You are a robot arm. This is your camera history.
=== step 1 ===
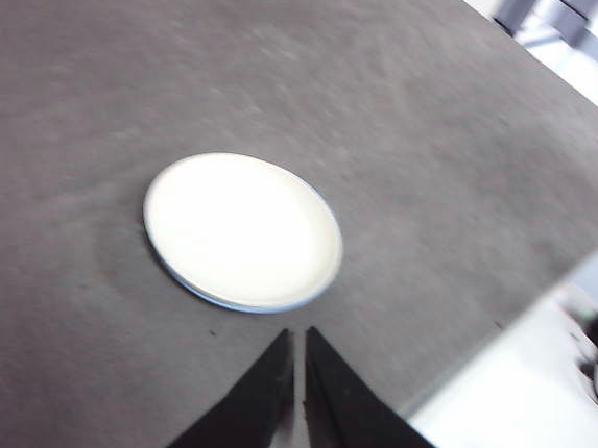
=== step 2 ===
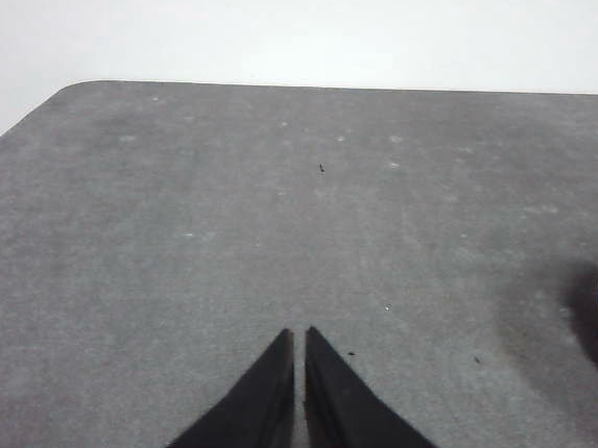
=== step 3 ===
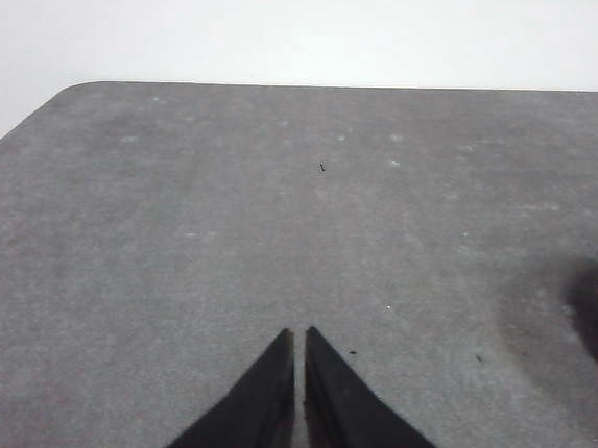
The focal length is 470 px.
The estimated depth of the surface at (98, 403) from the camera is 242mm.
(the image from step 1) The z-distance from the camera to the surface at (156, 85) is 634mm.
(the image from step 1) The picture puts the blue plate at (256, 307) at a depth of 453mm.
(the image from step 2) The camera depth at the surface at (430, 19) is 674mm.
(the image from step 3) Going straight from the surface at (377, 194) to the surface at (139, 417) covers 281mm.
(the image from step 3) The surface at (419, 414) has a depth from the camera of 241mm.
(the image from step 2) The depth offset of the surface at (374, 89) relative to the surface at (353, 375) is 625mm.
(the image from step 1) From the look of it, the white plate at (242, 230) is 518mm from the camera.
